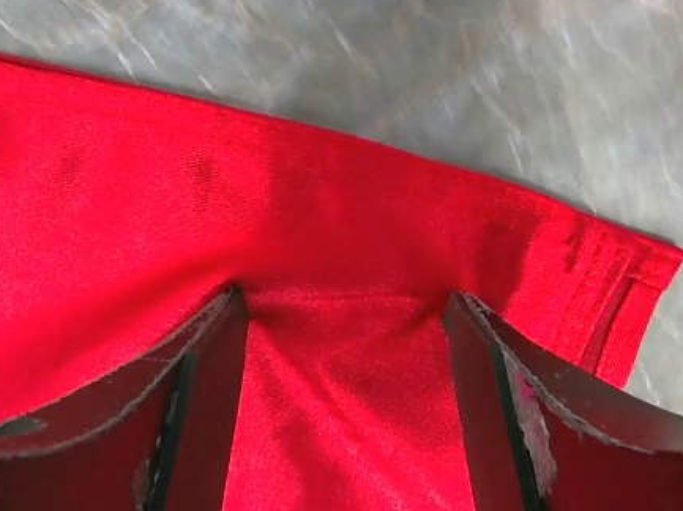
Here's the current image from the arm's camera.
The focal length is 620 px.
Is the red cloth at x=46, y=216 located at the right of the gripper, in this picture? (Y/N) N
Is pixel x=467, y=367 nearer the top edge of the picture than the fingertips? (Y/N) N.
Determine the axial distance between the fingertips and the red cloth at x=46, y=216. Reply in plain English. Along where the gripper points, the separation between its tips and the red cloth at x=46, y=216 is 0.015 m.
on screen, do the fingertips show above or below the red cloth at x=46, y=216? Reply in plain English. In the photo, the fingertips are below the red cloth at x=46, y=216.
